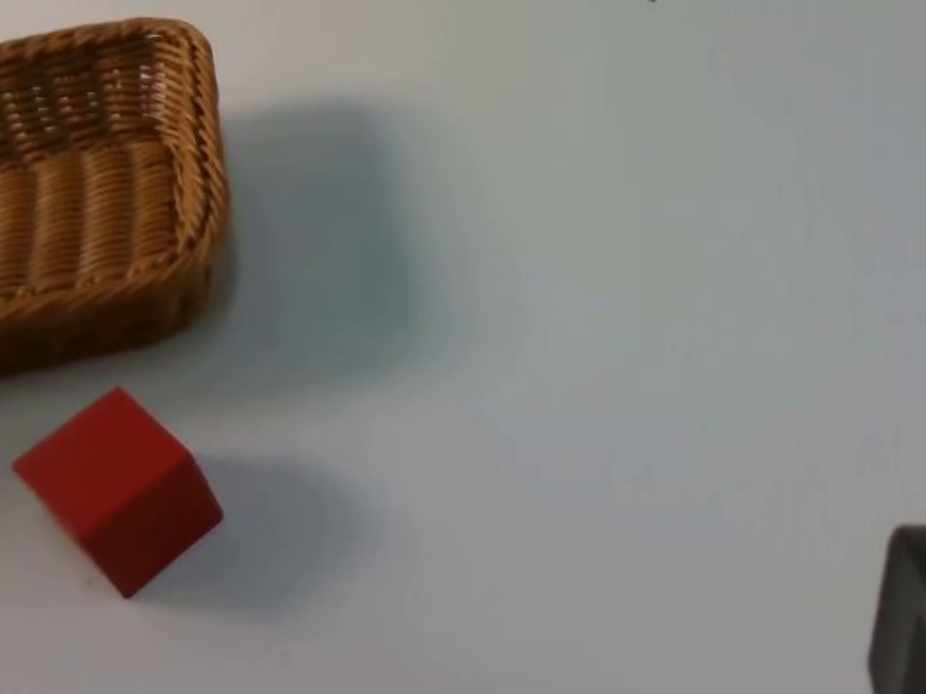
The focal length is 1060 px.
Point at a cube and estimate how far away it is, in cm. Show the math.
Position in the image: (114, 487)
Edges: (68, 421), (180, 554)
Size in the image = sqrt((180 - 68)^2 + (554 - 421)^2) = 174 px
Real size ≈ 6.8 cm
Depth = focal length * real size / size in the image = 1060 * 6.8 / 174 = 41.4 cm
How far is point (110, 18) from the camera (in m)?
0.688
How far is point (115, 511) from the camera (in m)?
0.389
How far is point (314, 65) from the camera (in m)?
0.645
